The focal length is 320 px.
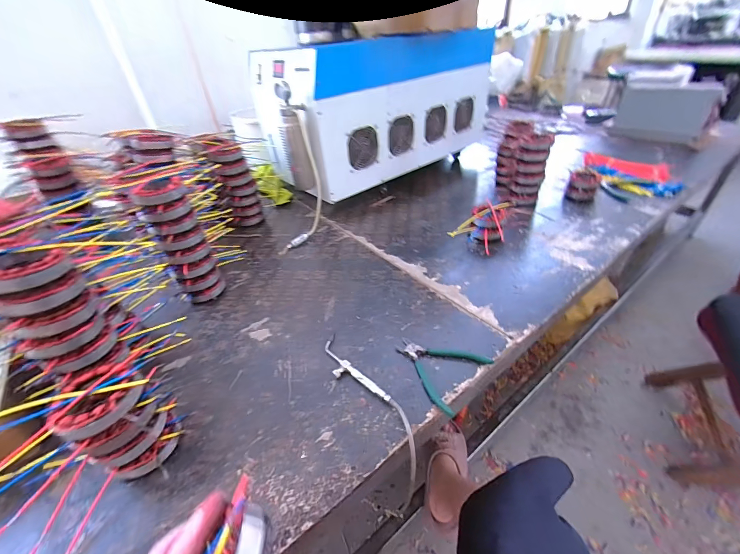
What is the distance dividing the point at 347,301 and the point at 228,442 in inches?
12.44

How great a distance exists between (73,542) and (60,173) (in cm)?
83.6

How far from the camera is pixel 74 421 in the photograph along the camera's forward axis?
336 millimetres

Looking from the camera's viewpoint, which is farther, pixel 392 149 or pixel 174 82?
pixel 174 82

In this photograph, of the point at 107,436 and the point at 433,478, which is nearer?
the point at 107,436

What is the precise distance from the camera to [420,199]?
1.053 metres

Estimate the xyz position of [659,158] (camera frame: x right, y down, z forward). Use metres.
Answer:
(1.075, -0.441, 1.181)

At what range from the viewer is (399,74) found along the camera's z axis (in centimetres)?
88.7

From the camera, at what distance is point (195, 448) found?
17.25 inches

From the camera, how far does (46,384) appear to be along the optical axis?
1.451ft

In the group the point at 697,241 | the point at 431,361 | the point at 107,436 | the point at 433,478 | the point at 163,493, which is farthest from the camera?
the point at 697,241

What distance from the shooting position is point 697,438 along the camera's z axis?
891mm

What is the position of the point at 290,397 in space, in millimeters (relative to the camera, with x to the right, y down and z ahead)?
(-123, 187, 493)

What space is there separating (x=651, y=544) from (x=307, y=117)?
1.308m

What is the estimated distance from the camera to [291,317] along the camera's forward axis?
63.4 cm

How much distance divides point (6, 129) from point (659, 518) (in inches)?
71.79

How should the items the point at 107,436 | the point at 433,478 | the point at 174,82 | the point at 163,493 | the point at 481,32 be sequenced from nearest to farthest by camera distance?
the point at 107,436 < the point at 163,493 < the point at 433,478 < the point at 481,32 < the point at 174,82

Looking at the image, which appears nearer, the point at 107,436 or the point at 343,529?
the point at 107,436

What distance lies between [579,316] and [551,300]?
0.621 m

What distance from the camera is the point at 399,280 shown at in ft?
2.292

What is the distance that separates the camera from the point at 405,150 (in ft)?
3.423

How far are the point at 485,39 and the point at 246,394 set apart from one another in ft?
4.162

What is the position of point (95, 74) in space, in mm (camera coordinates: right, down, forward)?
(-1345, -990, 1555)
